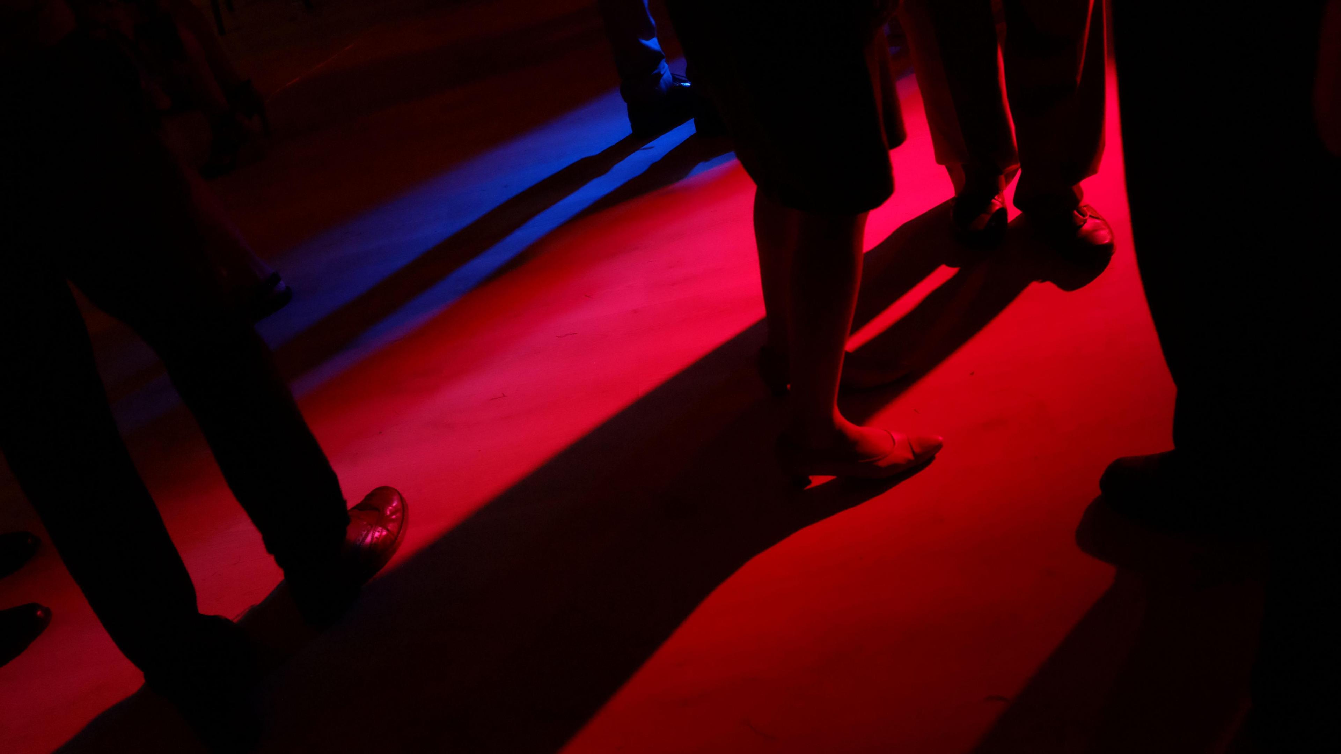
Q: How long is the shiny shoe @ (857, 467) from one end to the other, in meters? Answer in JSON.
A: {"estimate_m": 0.21}
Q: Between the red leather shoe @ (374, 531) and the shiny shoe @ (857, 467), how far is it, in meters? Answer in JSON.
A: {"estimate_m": 0.72}
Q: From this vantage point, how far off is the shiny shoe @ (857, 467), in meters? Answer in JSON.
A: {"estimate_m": 1.15}
